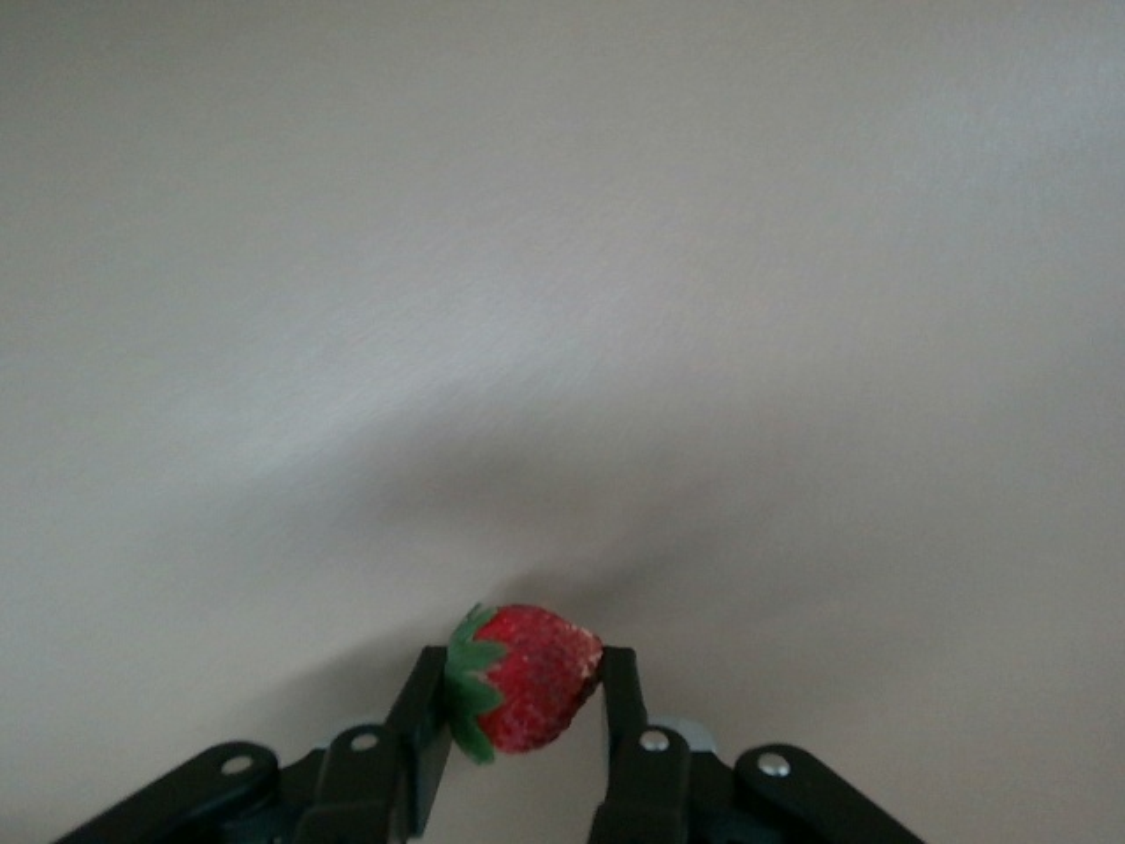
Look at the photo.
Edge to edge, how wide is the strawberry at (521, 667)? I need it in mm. 32
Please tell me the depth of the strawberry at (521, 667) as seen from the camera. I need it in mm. 141
